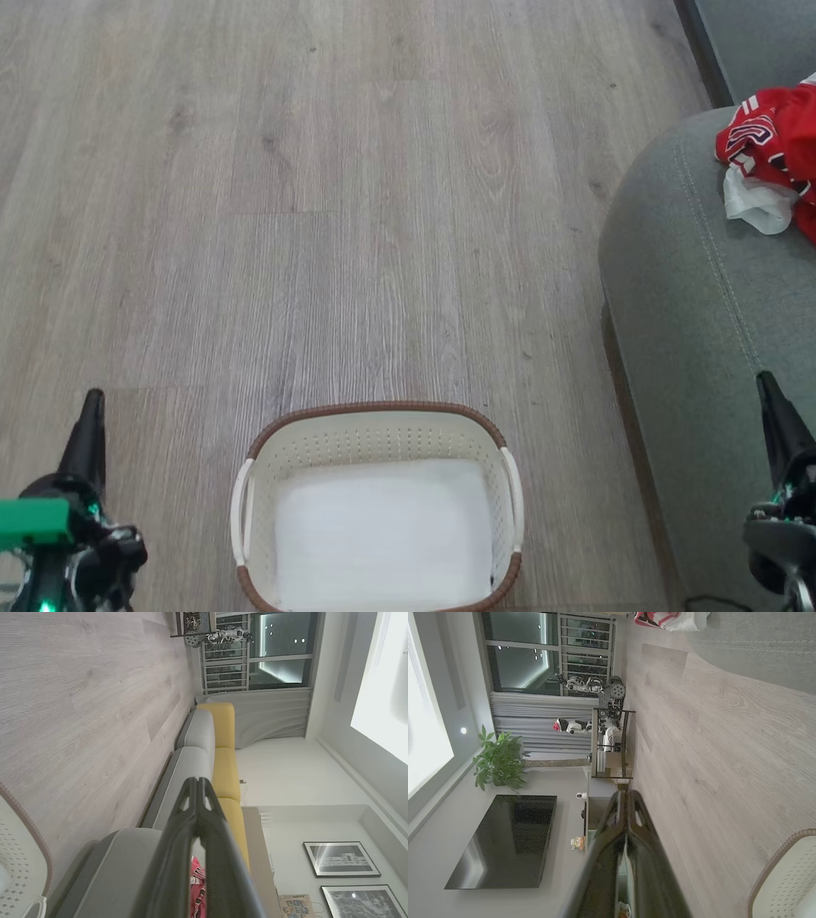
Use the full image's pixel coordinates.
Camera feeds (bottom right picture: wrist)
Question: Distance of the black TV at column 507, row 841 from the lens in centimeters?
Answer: 265

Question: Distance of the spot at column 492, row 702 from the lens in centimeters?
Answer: 393

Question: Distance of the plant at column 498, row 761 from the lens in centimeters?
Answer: 375

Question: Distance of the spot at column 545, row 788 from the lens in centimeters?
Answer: 337

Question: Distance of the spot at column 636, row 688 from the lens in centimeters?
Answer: 245

